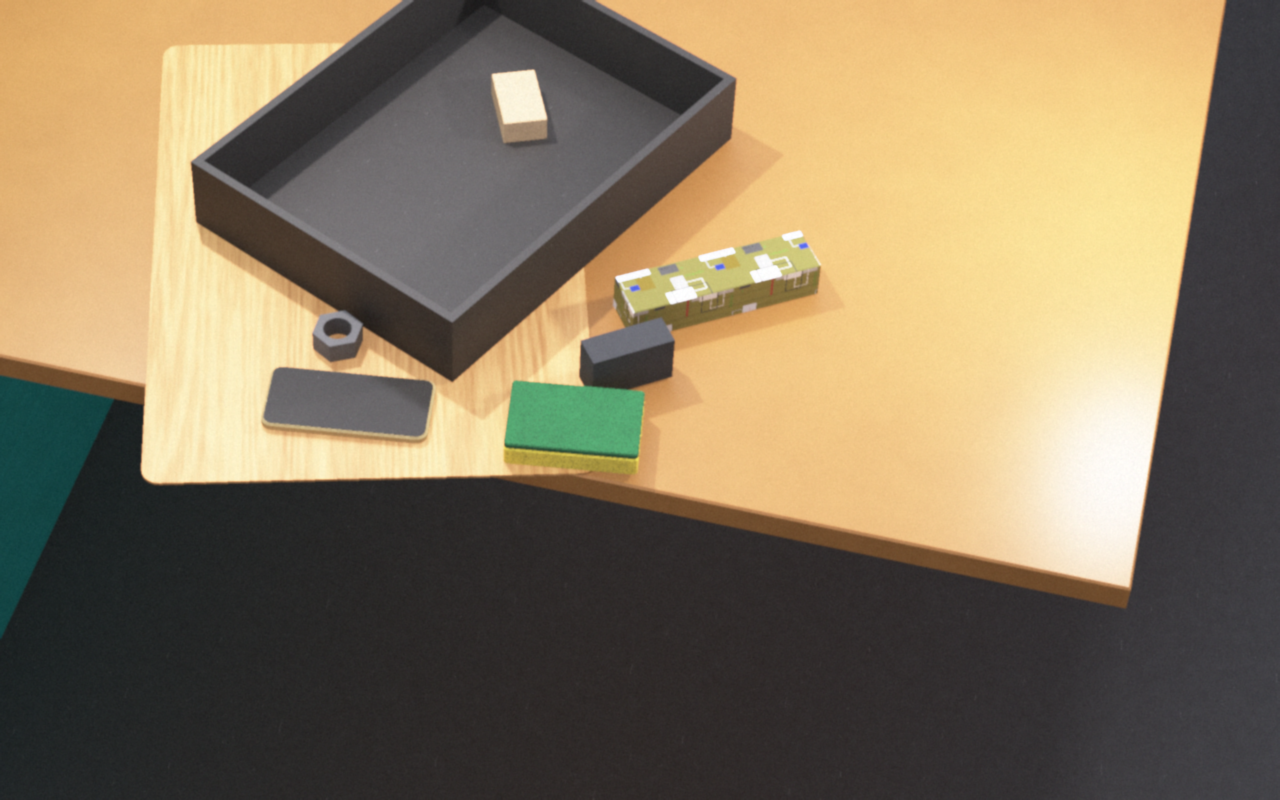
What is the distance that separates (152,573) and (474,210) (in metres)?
0.830

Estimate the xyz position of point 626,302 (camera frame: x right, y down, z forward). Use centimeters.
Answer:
(-1.2, -8.5, 267.9)

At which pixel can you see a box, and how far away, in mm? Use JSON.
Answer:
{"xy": [519, 106], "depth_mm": 2842}

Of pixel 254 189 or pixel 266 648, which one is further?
pixel 266 648

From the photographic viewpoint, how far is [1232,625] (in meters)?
3.439

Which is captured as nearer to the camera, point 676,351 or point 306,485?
point 676,351

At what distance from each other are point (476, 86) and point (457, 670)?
74.4 cm

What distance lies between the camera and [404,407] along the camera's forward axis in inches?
103.00

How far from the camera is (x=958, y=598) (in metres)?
3.448

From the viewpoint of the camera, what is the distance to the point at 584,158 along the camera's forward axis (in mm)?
2836

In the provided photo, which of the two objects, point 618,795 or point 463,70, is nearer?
point 463,70

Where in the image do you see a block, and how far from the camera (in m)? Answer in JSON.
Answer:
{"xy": [628, 356], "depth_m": 2.620}

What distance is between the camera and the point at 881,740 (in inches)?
130.44

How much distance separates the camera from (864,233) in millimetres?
2795

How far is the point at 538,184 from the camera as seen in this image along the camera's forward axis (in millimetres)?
2811

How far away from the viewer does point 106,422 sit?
3.566 metres

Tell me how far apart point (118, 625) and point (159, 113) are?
0.734 meters

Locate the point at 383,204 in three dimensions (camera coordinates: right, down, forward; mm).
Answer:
(-231, -176, 2785)

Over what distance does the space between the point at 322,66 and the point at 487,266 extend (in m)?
0.246
